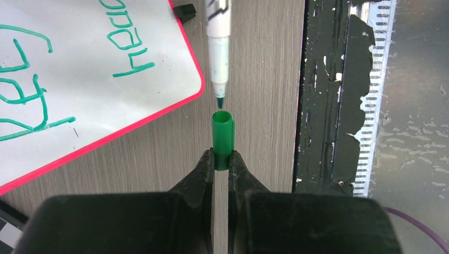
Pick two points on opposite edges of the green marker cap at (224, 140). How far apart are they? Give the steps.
Actual span ≈ 1.2 cm
Edges: (213, 140), (234, 140)
Span in pixels = 234 - 213 = 21 px
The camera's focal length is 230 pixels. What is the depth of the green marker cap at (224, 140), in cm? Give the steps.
Distance = focal length × actual span / span in pixels = 230 × 1.2 / 21 = 13.1 cm
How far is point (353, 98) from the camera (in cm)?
35.6
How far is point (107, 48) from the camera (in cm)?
23.2
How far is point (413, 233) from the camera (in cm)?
41.5
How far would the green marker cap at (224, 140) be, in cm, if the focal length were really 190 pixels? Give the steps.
Distance = focal length × actual span / span in pixels = 190 × 1.2 / 21 = 10.9 cm
